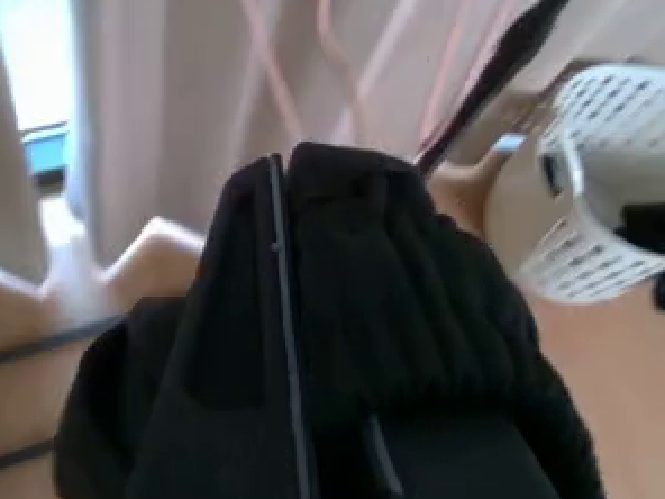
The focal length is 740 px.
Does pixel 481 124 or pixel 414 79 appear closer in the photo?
pixel 414 79

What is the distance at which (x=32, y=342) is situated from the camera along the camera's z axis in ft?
3.990

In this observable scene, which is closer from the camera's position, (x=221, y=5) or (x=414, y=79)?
(x=221, y=5)

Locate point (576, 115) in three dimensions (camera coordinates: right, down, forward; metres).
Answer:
(0.465, -0.261, 1.479)

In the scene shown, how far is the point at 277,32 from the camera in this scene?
94.5cm

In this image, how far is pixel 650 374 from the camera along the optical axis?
150.0cm

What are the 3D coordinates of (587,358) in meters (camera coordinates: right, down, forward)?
(0.479, 0.206, 1.482)

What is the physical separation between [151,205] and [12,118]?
1.465 feet

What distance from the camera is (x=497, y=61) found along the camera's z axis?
670 mm

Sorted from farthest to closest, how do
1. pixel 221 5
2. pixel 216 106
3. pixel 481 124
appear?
pixel 481 124, pixel 216 106, pixel 221 5

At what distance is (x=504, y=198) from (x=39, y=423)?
920 mm

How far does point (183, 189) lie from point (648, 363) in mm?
962

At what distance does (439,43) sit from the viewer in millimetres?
1084

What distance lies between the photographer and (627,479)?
55.20 inches

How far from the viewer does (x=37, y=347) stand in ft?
3.969

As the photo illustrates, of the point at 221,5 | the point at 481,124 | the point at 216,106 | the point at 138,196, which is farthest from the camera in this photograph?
the point at 481,124

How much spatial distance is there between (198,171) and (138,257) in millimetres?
301

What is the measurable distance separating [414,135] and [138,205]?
0.490 metres

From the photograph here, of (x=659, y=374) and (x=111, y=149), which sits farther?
(x=659, y=374)

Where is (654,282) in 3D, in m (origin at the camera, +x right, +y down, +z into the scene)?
(0.546, 0.054, 1.338)

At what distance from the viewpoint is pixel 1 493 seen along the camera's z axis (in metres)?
1.125

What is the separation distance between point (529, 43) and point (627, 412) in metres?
1.018

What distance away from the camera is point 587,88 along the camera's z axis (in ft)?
4.571
